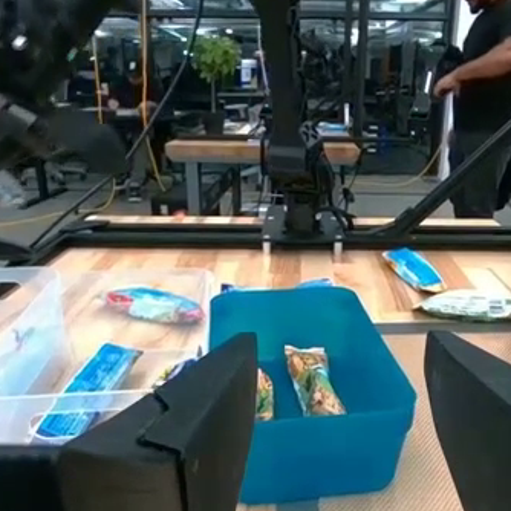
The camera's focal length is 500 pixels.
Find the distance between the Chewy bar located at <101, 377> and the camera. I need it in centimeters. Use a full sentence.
The range from the camera to the Chewy bar located at <101, 377> is 38.3 cm.
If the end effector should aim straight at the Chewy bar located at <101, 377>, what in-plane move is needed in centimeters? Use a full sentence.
The sideways and vertical offset from the gripper's axis to the Chewy bar located at <101, 377> is 16.5 cm left and 15.3 cm down.
